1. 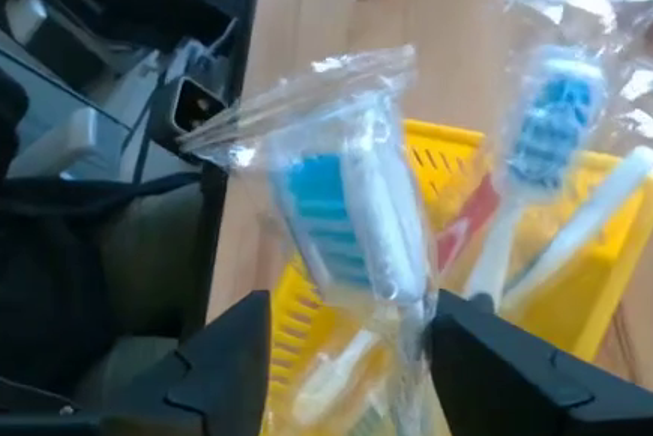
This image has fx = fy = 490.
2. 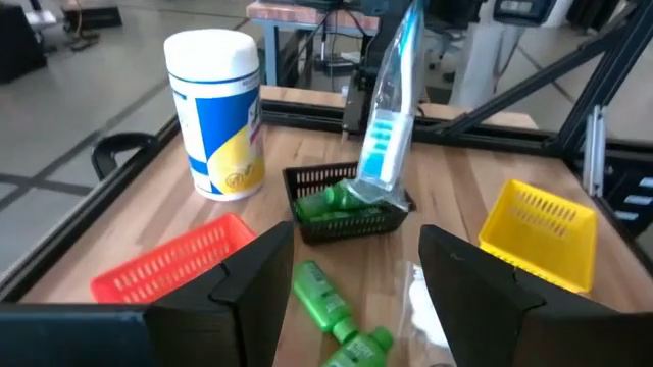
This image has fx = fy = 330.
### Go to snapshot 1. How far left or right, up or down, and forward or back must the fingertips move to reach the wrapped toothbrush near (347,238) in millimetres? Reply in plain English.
2 mm to the left, 16 mm up and 1 mm back from the fingertips.

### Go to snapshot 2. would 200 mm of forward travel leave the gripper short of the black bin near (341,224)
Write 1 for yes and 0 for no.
1

